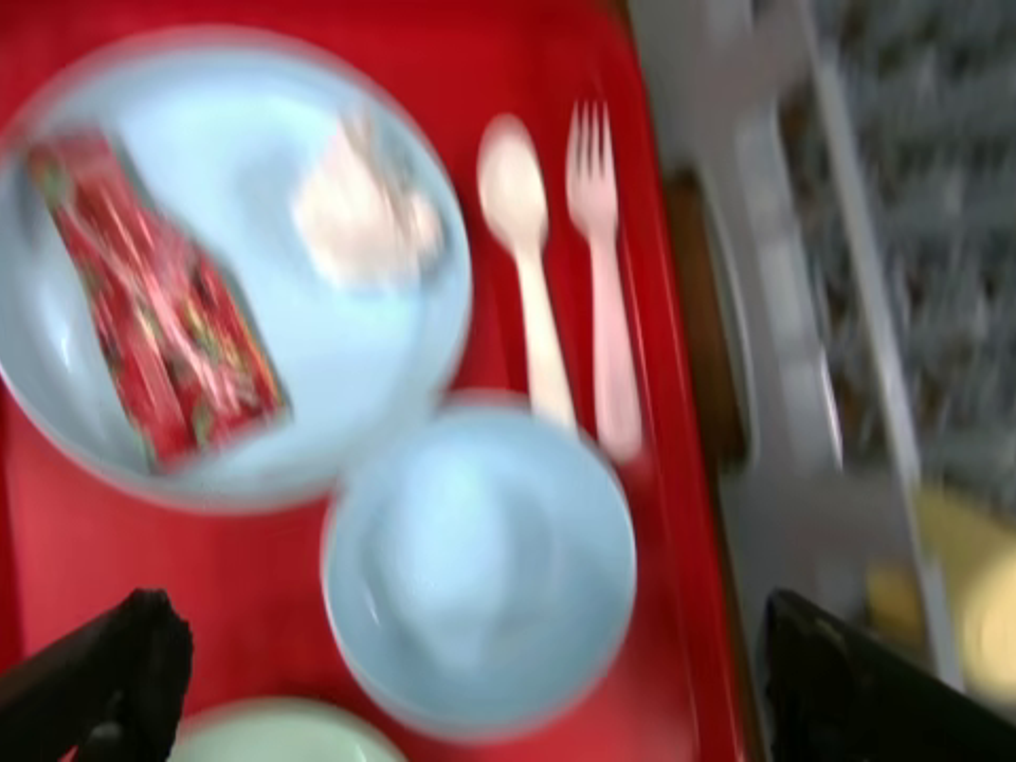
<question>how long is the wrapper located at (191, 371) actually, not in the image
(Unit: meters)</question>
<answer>That's around 0.131m.</answer>
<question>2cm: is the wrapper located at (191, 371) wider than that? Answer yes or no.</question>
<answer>yes</answer>
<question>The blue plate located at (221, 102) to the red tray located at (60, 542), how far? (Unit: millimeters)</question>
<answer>Approximately 186mm.</answer>
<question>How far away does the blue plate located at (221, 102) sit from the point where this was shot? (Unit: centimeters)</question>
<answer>About 28.3cm from the camera.</answer>
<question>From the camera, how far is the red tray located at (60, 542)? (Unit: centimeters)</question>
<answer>I'd say 25.9cm.</answer>
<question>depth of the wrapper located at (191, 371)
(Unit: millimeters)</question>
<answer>268mm.</answer>
